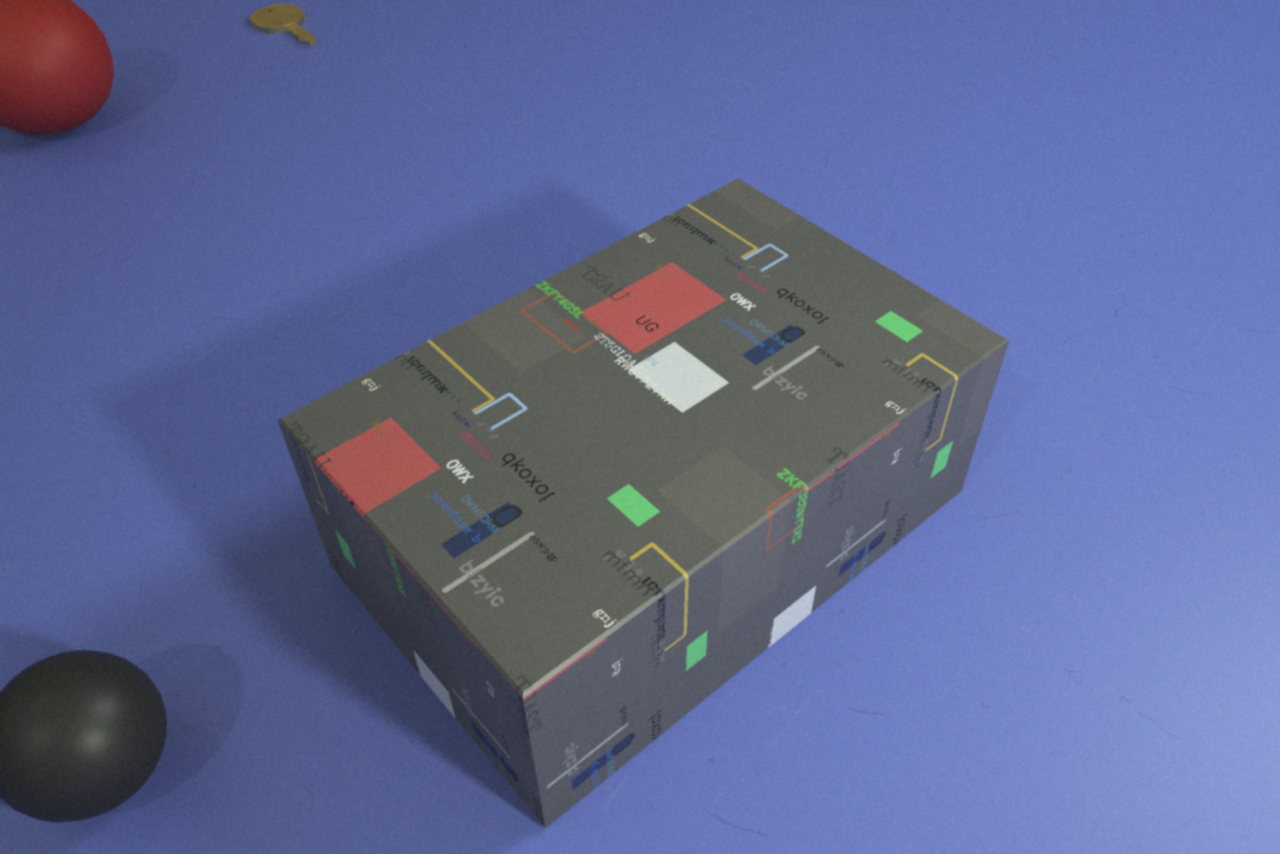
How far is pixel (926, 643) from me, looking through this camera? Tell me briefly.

0.296m or so.

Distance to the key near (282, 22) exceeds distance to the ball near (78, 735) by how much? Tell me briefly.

Depth difference is 0.309m.

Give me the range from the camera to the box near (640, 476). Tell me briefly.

Depth: 0.254m.

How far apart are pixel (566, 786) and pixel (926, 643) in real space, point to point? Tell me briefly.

Looks like 0.108m.

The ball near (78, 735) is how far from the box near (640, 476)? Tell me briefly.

My estimate is 0.140m.

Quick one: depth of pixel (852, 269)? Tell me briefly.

Looks like 0.308m.

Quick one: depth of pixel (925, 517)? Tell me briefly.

I'd say 0.323m.

